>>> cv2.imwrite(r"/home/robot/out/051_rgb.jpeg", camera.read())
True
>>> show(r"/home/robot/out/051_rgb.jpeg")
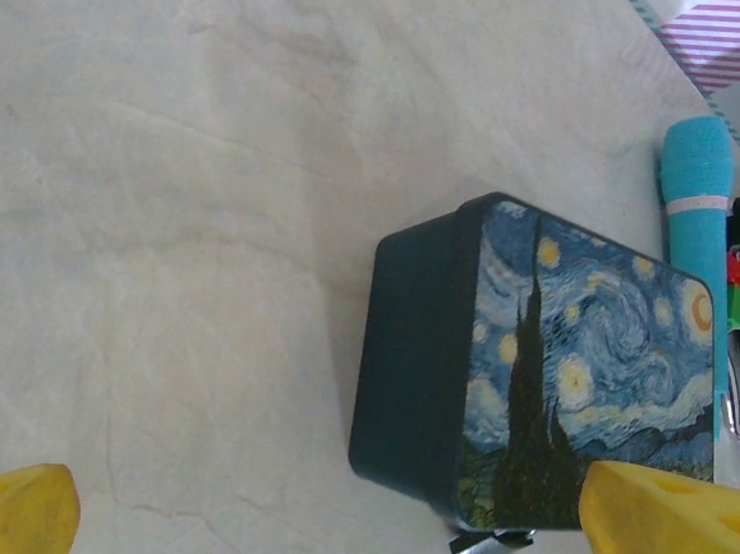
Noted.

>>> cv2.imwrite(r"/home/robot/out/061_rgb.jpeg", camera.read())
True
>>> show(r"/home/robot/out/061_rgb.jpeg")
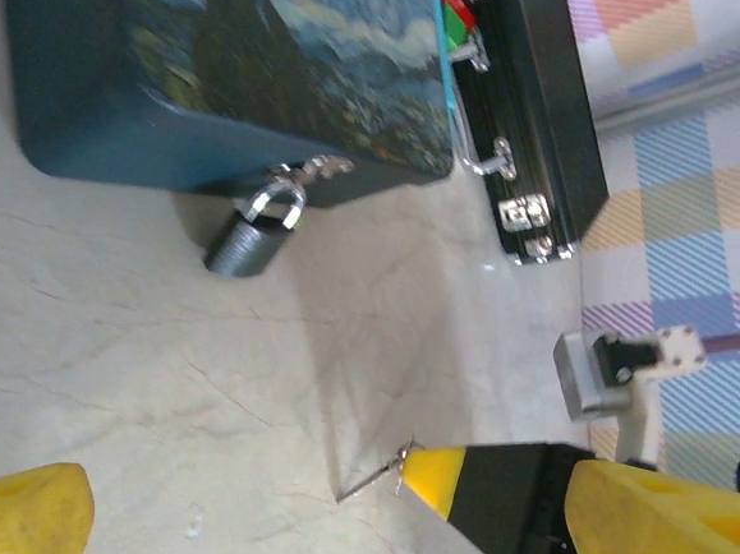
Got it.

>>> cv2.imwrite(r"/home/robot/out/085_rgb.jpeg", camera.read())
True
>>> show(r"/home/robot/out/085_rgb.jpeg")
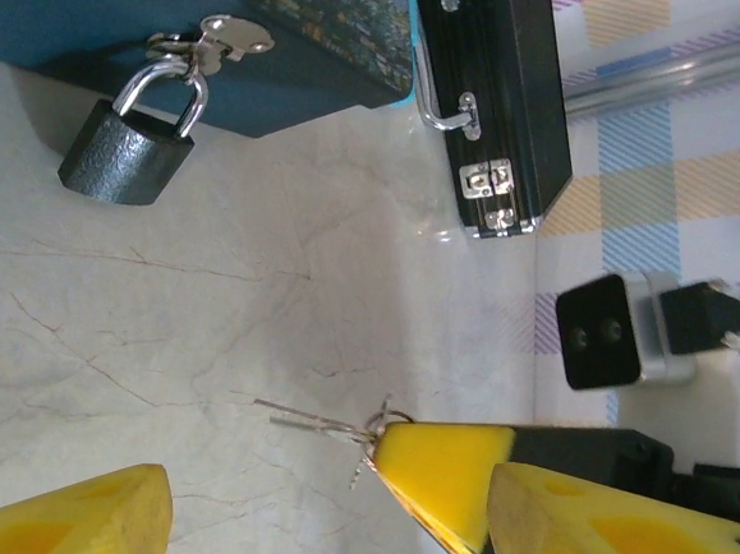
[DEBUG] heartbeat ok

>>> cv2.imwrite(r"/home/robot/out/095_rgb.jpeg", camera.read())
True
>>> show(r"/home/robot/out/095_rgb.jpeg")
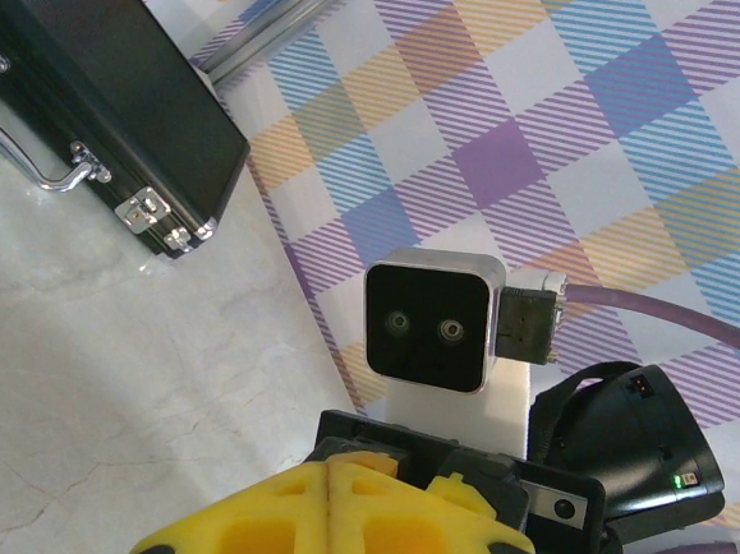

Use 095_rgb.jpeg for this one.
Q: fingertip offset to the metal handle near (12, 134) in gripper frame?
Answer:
left by 22.4 cm, up by 2.4 cm, forward by 30.6 cm
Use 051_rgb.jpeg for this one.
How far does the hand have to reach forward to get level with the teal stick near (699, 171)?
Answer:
29.3 cm
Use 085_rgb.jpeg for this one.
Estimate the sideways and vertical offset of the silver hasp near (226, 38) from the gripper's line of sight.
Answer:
left by 2.6 cm, up by 7.7 cm
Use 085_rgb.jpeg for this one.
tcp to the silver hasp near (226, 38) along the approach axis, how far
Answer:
7.9 cm
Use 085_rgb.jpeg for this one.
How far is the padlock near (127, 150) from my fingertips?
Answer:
11.2 cm
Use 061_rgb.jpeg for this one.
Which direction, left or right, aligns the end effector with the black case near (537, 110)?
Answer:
right
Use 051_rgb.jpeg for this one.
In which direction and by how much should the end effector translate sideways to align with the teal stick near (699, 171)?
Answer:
right by 27.0 cm
